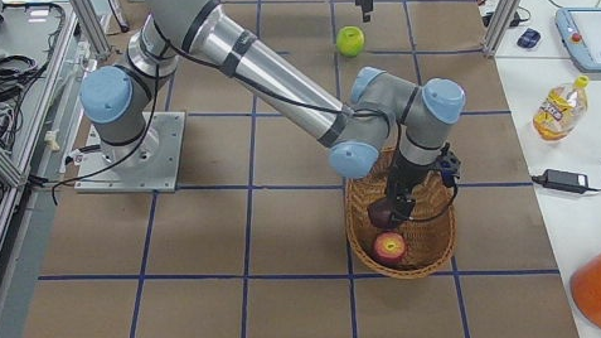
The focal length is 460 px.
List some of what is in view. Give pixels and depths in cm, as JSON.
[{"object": "black power adapter", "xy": [568, 182], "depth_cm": 126.0}, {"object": "orange juice bottle", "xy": [565, 105], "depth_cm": 125.8}, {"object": "dark blue pouch", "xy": [531, 38], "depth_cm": 152.0}]
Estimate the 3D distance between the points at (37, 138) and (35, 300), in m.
1.35
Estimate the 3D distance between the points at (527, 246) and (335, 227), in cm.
44.9
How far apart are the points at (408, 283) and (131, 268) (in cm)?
63.5
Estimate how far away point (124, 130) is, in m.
1.09
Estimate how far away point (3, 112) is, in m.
2.13
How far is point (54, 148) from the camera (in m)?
2.24
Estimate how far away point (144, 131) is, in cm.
113.0
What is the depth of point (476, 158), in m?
1.22
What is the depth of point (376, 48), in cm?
142.8
